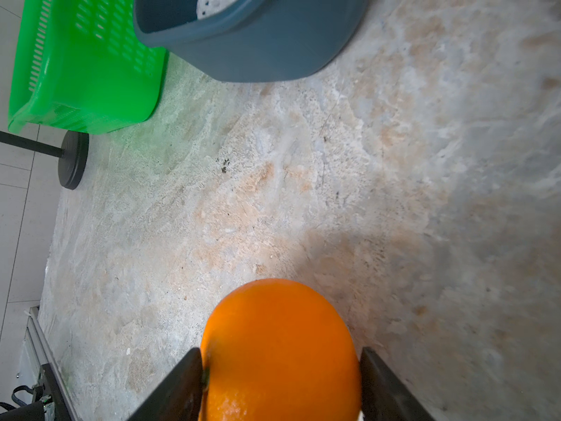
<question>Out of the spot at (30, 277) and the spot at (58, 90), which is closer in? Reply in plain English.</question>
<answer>I'd say the spot at (58, 90).</answer>
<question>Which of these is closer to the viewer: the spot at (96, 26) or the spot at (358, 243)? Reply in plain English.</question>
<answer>The spot at (358, 243), I think.</answer>
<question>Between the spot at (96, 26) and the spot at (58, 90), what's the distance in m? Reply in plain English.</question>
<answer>approx 0.062 meters</answer>
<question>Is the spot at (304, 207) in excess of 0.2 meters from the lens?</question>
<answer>No</answer>
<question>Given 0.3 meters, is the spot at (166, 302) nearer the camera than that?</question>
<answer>Yes</answer>
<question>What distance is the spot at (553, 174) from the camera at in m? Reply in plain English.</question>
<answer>0.088 meters.</answer>
